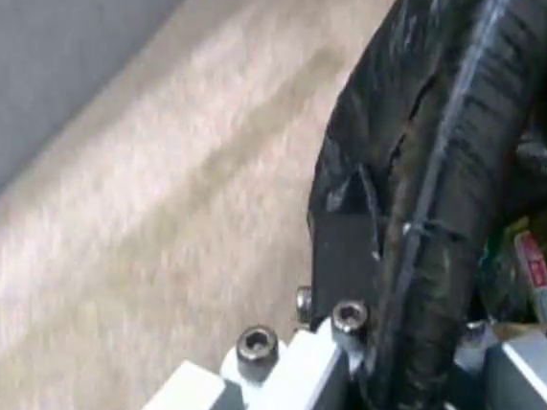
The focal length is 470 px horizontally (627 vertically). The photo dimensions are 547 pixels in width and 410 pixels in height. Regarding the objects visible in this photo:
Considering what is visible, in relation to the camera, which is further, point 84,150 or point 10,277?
point 84,150

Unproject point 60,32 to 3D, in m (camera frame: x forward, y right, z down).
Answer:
(0.543, -0.231, -0.143)

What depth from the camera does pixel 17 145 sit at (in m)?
0.542

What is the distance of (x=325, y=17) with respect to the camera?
2.175 feet

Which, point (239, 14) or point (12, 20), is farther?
point (239, 14)

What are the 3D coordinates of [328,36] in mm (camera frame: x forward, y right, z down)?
(641, 78, -175)

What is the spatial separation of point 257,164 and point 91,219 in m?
0.178

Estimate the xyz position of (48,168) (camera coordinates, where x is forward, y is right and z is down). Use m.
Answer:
(0.557, -0.249, -0.031)

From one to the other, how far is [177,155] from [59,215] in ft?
0.424

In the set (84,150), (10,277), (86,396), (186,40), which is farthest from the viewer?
(186,40)

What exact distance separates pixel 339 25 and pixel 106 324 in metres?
0.420

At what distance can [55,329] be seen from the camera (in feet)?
1.476

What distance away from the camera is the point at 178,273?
468mm

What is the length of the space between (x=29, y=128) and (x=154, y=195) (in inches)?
6.01

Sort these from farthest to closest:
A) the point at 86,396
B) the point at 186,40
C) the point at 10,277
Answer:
the point at 186,40
the point at 10,277
the point at 86,396

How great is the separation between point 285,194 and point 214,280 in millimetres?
104

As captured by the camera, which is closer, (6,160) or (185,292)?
(185,292)

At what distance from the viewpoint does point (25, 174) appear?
55.4 centimetres

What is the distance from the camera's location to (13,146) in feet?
1.764

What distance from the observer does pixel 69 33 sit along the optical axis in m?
0.554

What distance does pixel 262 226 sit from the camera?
0.484 m

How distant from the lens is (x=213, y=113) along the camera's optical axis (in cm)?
58.2

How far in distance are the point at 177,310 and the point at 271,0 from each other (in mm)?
399
